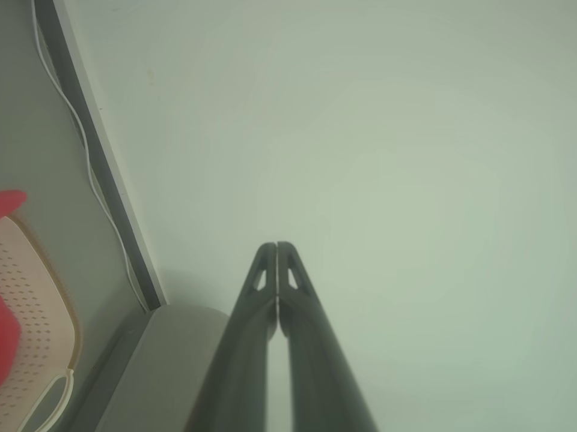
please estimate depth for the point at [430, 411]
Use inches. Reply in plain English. Looking through the camera, the point at [430, 411] is about 45.8 in away.
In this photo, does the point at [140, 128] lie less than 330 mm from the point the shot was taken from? nope
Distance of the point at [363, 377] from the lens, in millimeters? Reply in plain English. In this image, the depth of the point at [363, 377] is roughly 1083 mm.
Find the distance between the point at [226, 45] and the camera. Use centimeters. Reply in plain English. Looking through the camera, the point at [226, 45] is about 60.0 cm away.
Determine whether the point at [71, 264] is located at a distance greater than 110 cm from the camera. nope
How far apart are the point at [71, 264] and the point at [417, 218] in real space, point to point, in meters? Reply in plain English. From the point at [71, 264] to the point at [417, 218] it is 0.839 m.
